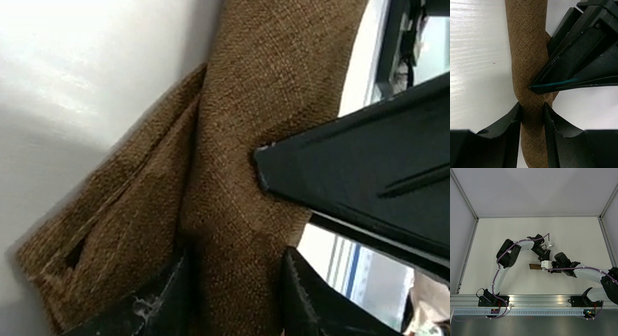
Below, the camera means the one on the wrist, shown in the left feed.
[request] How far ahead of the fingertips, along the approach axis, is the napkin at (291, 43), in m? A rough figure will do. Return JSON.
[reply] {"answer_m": 0.04}
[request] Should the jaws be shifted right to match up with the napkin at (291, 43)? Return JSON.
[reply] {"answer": true}
